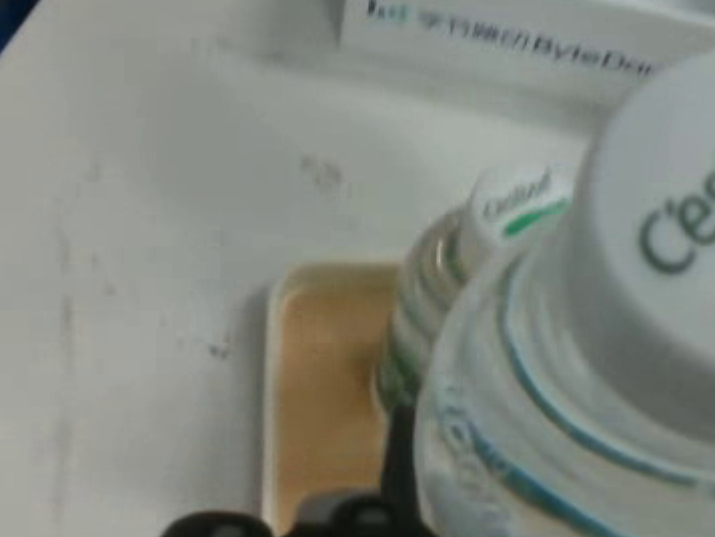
Locate any tray with one point. If it isn't there, say 'can't see it'. Answer: x=309, y=389
Tell me the distance from the viewpoint to point x=159, y=217. Answer in cm. Just the number. Answer: 53.3
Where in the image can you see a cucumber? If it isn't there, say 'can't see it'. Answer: can't see it
